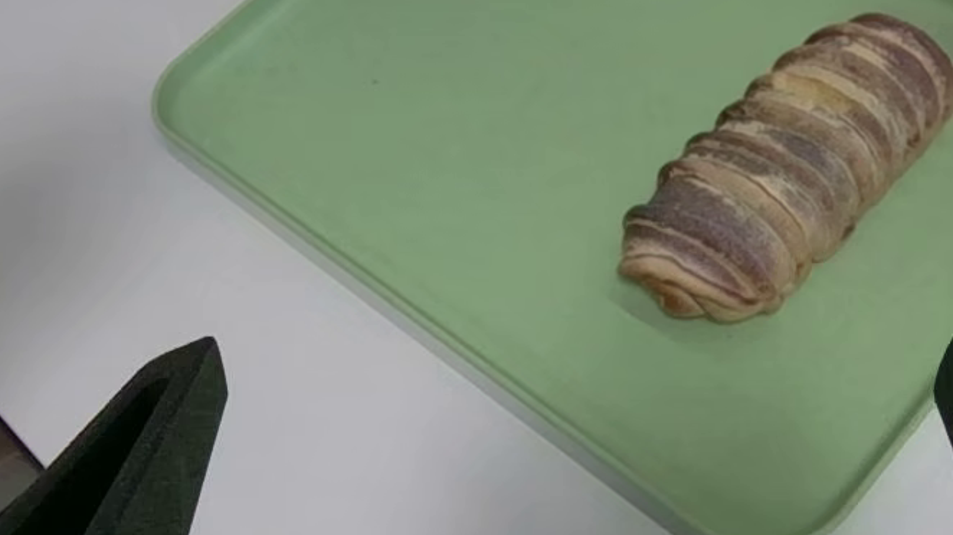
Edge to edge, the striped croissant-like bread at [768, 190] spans 0.065 m.
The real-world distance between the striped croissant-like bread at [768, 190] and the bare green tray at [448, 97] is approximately 0.172 m.
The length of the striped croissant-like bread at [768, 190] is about 0.147 m.
